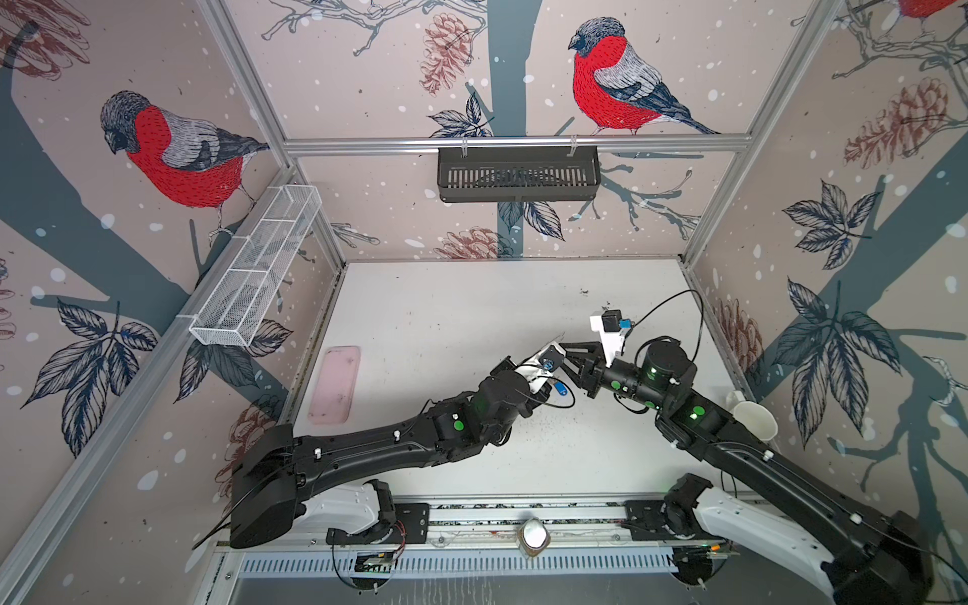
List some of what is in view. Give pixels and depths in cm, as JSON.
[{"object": "dark grey hanging shelf basket", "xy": [465, 175], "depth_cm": 97.3}]
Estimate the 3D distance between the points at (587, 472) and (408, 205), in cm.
88.8
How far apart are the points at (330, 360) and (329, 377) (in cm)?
5.1
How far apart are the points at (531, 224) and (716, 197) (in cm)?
55.2
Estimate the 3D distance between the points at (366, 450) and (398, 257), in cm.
91.6
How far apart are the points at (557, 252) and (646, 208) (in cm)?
31.2
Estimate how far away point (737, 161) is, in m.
0.988
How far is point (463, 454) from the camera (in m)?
0.543
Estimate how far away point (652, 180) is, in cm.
107.2
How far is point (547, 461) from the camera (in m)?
0.832
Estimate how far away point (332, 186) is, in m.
1.093
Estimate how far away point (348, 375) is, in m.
0.955
